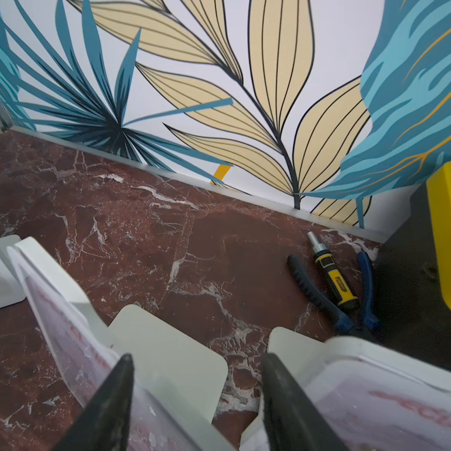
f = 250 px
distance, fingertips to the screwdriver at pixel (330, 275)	12 in
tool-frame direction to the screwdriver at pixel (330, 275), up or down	down
